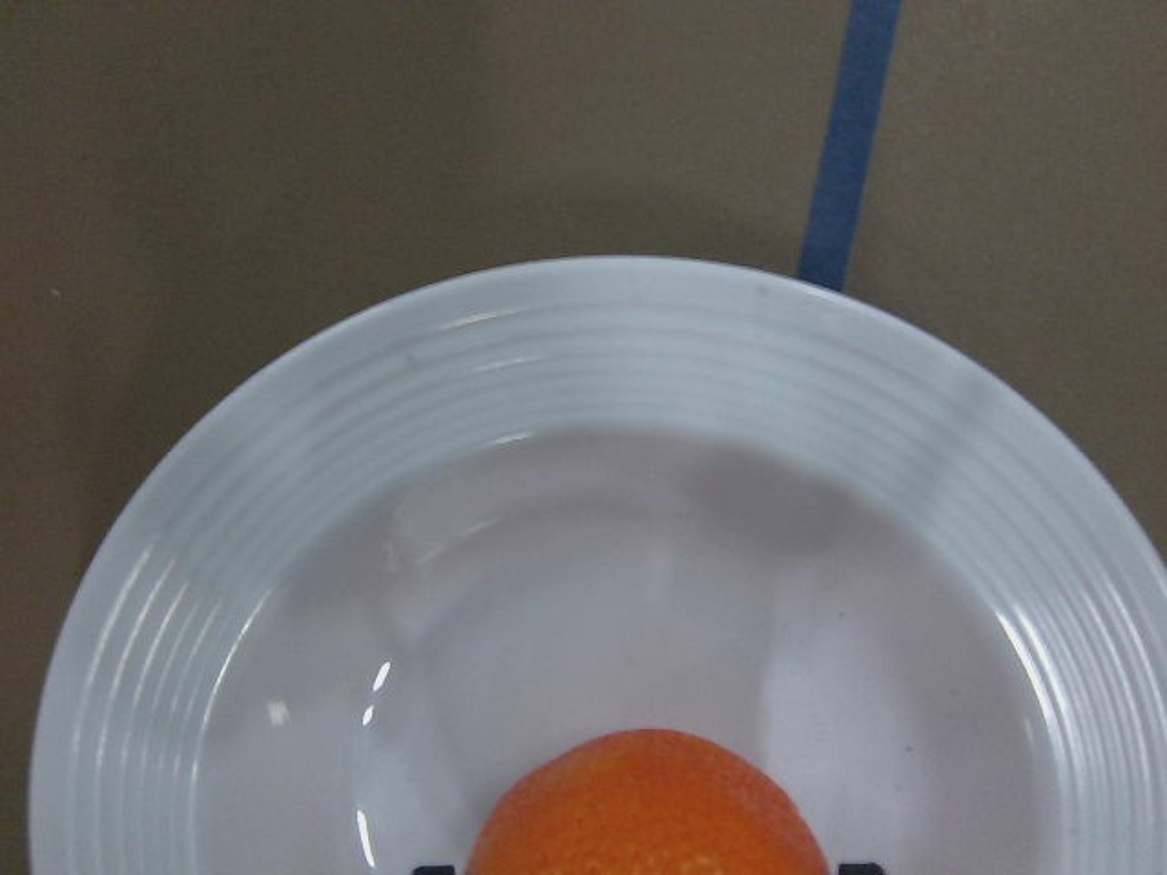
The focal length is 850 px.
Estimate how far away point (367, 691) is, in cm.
17.2
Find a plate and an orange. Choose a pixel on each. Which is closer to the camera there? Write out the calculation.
Plate: at (549, 505), depth ≈ 16.5 cm
Orange: at (642, 801), depth ≈ 14.2 cm
Comparison: 14.2 < 16.5
Answer: orange
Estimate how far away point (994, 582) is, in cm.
15.4
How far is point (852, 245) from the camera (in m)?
0.178
